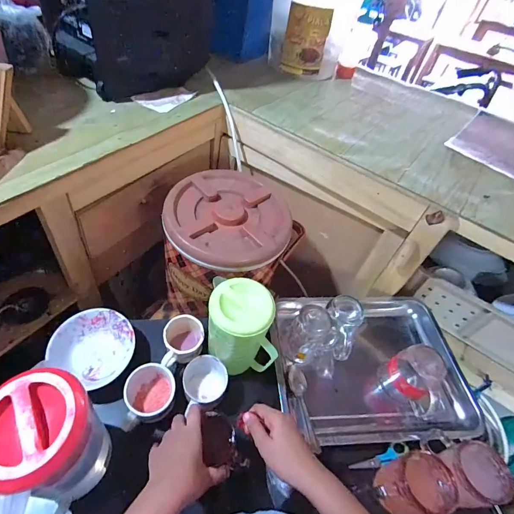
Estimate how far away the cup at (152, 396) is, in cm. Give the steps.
Edge pixels: (149, 362), (149, 423)
Real size ≈ 11.0 cm
Size in the image = 423 - 362 = 61 px
Focal length ≈ 330 px
Depth = focal length × real size / size in the image = 330 × 11.0 / 61 = 59.5 cm
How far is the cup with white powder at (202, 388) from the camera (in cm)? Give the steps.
Edge pixels: (205, 354), (205, 410)
Real size ≈ 10.6 cm
Size in the image = 410 - 354 = 56 px
Depth = focal length × real size / size in the image = 330 × 10.6 / 56 = 62.5 cm
